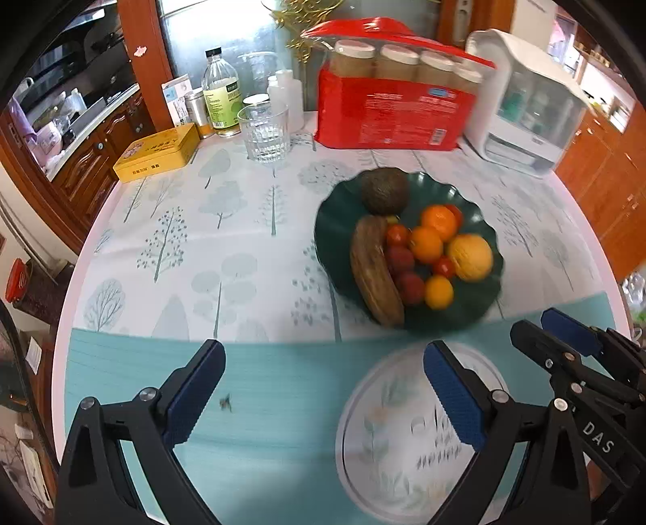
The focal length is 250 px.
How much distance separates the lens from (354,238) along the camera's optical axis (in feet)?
0.85

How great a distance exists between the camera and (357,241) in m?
0.25

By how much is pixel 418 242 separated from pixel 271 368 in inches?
7.93

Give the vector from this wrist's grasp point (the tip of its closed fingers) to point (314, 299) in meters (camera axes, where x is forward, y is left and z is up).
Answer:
(0.131, 0.007, 0.007)

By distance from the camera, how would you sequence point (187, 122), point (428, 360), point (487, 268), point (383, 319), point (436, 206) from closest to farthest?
point (428, 360), point (383, 319), point (487, 268), point (436, 206), point (187, 122)

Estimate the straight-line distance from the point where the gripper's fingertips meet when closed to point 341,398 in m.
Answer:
0.12

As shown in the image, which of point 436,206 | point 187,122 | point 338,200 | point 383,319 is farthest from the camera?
point 187,122

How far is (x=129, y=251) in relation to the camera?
11.60 inches

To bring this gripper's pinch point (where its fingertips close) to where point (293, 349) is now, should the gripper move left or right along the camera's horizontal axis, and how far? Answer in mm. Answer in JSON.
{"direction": "left", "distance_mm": 27}

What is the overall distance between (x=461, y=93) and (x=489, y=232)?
23.8cm

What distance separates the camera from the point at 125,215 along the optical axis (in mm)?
334

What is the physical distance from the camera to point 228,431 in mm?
193

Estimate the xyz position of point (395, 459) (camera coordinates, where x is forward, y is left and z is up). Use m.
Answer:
(0.179, -0.070, -0.177)

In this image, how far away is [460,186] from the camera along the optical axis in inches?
14.09

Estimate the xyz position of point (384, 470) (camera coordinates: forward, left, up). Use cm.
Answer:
(17.4, -5.9, -18.6)

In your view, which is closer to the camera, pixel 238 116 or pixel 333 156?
pixel 238 116

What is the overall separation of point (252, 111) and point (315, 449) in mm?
538

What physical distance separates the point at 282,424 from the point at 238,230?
0.775 ft

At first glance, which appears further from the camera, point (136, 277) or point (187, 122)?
point (187, 122)

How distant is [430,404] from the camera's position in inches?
8.07

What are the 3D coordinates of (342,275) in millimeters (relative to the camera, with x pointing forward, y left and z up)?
(248, -21, -2)

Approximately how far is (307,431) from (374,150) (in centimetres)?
43.1

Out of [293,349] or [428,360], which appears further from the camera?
[293,349]

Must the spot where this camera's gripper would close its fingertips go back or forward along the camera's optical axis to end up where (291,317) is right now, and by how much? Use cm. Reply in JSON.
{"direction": "forward", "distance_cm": 12.1}

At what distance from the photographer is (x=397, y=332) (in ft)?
0.80

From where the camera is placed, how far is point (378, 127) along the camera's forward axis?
35.2 cm

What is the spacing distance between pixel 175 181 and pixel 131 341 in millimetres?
287
